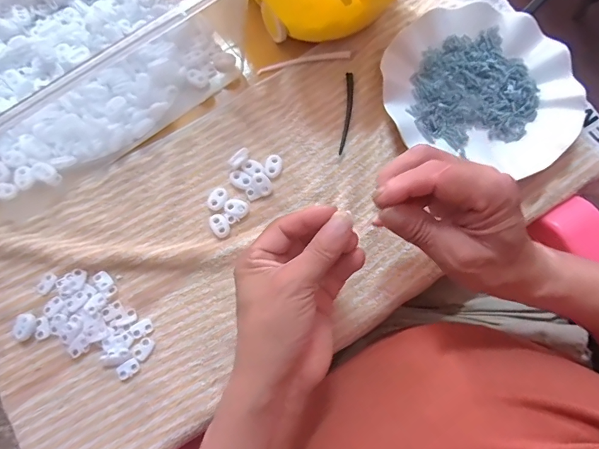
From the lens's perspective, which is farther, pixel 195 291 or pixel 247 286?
pixel 195 291

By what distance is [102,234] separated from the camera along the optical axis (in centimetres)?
36.6

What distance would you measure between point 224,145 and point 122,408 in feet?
0.803

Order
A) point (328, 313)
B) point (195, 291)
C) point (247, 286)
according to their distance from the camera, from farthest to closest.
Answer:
point (195, 291) > point (328, 313) > point (247, 286)

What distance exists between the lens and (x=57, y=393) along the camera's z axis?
335 millimetres

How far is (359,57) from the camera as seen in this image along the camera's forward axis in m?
0.406

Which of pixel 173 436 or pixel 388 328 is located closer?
pixel 173 436

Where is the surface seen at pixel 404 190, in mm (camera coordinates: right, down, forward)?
(67, -21, 258)

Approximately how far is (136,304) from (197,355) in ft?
0.227

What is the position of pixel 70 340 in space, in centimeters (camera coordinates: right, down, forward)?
(-19.3, 9.7, 34.1)

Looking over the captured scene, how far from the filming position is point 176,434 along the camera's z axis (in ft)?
1.087

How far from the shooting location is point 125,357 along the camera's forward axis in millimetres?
338

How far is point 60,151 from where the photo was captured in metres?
0.374

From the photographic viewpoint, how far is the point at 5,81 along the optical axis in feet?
1.252

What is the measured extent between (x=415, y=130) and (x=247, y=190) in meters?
0.166

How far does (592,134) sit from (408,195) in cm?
27.3

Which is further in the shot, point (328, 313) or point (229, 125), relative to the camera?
point (229, 125)

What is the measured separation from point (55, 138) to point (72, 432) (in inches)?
10.06

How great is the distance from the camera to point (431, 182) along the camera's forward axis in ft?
0.819

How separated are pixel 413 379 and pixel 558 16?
1189mm

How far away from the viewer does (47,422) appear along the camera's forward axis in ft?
1.081

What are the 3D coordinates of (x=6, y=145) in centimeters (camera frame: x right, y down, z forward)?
(-26.8, -7.2, 37.0)

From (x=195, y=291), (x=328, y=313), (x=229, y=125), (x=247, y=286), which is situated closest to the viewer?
(x=247, y=286)
